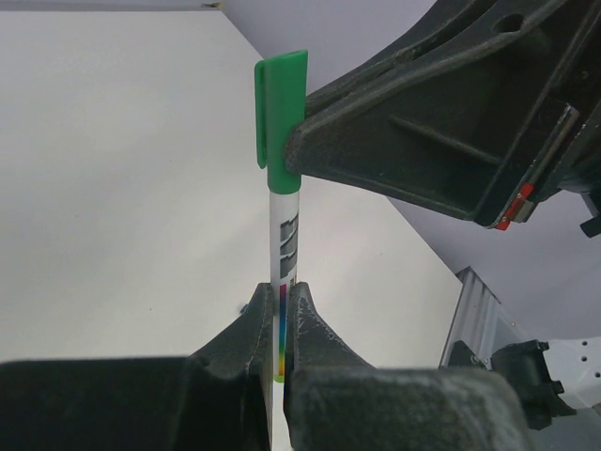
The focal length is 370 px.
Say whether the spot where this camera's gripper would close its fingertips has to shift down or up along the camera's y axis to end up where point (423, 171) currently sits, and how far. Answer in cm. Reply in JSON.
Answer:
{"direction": "up", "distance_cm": 4.5}

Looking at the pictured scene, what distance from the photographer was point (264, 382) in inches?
2.67

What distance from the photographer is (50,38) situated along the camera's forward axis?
16.96 inches

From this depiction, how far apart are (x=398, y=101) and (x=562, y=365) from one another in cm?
43.6

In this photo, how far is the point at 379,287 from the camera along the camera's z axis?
55.6 cm

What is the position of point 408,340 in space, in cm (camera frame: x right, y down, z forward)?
(15.2, 16.3, 53.3)

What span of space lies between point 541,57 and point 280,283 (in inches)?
4.55

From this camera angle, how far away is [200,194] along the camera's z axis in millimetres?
443

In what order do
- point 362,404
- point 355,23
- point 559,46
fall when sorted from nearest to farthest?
point 362,404
point 559,46
point 355,23

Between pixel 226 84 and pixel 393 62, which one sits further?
pixel 226 84

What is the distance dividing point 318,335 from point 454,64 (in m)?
0.087

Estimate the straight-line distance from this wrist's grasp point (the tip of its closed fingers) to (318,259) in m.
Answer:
0.361

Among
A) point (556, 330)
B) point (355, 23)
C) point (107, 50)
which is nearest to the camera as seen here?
point (107, 50)

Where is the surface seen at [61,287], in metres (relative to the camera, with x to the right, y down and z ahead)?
(-0.207, 0.049, 0.307)

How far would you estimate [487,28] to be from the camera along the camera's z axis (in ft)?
0.366

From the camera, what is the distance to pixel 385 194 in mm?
125

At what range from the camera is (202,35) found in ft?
2.020

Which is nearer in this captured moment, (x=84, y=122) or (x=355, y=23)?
(x=84, y=122)

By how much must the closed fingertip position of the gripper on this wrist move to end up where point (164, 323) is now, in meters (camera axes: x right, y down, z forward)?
(-0.124, 0.064, 0.193)

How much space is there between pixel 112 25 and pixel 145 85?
0.357ft

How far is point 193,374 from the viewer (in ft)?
0.116

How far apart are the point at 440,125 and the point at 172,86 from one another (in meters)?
0.484

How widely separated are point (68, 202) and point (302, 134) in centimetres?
33.2

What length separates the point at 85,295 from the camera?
0.314 metres

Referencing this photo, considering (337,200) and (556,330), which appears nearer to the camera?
(337,200)

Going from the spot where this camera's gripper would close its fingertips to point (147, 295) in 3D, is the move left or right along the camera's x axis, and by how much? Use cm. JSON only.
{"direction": "left", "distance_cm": 14.2}

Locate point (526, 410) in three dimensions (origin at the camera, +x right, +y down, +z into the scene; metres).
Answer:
(0.248, 0.203, 0.405)
